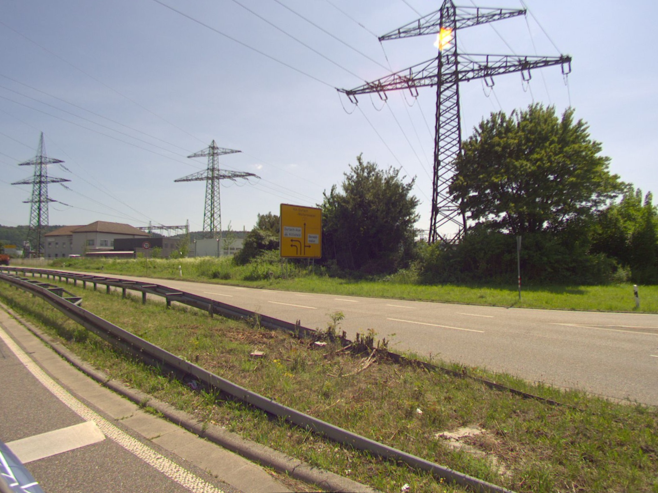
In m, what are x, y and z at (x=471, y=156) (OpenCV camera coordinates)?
(9.51, -5.84, 27.50)

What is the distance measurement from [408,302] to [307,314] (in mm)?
7112

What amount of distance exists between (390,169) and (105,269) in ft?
142

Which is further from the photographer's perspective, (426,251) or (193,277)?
(193,277)

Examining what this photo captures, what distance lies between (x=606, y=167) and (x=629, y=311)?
1457cm

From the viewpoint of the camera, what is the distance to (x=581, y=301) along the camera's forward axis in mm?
18165

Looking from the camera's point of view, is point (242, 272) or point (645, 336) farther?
point (242, 272)

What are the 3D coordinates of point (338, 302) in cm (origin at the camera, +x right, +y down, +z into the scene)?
(39, 227, 1687)

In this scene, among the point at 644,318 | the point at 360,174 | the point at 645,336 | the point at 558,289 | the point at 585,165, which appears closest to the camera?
the point at 645,336

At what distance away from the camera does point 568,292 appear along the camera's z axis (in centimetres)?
2080

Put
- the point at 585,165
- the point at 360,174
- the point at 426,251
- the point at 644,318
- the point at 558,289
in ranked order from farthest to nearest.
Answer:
the point at 360,174 → the point at 426,251 → the point at 585,165 → the point at 558,289 → the point at 644,318

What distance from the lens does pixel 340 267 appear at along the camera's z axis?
35.4 meters

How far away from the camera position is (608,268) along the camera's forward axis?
23.4m

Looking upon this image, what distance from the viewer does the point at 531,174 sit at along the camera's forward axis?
84.0 feet

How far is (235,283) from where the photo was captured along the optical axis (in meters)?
27.9

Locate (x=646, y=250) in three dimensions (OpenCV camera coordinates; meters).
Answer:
(19.41, 0.25, 25.45)

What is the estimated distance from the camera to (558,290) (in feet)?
70.0

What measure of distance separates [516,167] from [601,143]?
19.5 ft

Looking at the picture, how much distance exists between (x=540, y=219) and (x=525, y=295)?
10.9 meters

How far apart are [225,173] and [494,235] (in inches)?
2422

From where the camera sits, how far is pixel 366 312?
13501mm

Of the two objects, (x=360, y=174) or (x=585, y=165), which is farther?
(x=360, y=174)

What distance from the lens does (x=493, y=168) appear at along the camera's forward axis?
28825 millimetres
